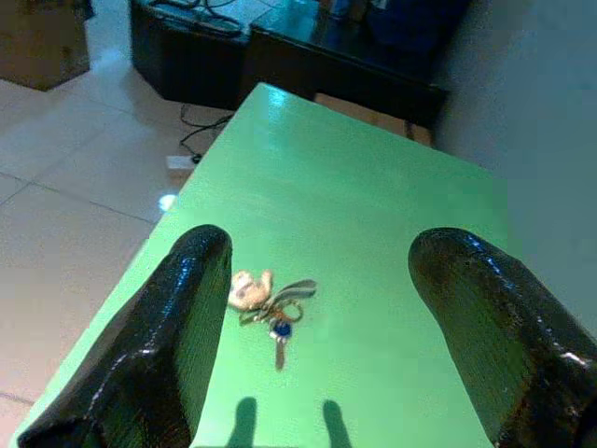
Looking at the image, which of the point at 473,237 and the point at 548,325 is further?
the point at 473,237

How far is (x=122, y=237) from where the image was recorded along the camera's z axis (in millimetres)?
942

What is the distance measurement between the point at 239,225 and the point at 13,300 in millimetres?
685

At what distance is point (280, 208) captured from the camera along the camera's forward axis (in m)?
0.424

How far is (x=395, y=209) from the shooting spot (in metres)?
0.482

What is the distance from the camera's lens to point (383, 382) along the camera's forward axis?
0.305 meters

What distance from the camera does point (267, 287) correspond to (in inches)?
12.72

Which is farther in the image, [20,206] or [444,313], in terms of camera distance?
[20,206]

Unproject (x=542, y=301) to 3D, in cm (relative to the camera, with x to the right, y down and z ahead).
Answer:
(4.2, 1.4, 6.6)

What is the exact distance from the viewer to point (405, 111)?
0.925m

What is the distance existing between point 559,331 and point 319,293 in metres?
0.296

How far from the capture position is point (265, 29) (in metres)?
0.878

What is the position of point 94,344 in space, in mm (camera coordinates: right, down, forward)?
(-33, 20, 61)

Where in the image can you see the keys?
[270, 312]

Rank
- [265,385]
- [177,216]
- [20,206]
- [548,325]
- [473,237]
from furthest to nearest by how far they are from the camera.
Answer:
1. [20,206]
2. [177,216]
3. [265,385]
4. [473,237]
5. [548,325]

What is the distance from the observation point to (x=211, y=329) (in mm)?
82

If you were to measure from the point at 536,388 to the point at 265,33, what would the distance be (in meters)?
0.946
